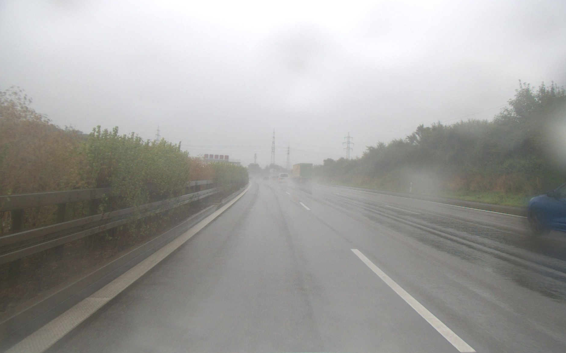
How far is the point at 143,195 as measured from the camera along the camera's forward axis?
438 inches

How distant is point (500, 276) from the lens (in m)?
7.52

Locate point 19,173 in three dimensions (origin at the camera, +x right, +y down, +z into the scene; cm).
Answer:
(-348, -3, 650)

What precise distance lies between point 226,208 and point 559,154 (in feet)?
82.6

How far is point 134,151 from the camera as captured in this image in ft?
35.1

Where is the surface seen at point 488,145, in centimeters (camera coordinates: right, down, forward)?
(1918, -277, 4539)

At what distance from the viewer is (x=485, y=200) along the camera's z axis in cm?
3124

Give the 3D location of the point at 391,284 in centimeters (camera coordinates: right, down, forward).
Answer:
(153, 144, 687)

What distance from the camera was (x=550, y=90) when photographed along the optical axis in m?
35.9

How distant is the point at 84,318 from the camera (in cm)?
518

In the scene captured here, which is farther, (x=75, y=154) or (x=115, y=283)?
(x=75, y=154)

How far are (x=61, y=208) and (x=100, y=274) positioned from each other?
1564mm

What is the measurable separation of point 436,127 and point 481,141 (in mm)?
12509

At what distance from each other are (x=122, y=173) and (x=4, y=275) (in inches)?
123

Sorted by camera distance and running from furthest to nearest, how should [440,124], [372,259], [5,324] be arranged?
[440,124]
[372,259]
[5,324]

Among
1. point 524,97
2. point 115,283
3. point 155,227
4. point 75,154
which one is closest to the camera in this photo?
point 115,283

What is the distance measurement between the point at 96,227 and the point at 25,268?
1.29 m

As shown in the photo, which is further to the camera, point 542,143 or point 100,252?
point 542,143

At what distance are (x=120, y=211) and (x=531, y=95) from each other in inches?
1566

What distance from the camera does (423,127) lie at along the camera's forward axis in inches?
2573

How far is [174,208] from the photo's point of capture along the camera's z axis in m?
14.8

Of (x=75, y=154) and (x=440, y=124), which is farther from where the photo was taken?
(x=440, y=124)

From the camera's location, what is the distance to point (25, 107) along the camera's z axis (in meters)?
7.19
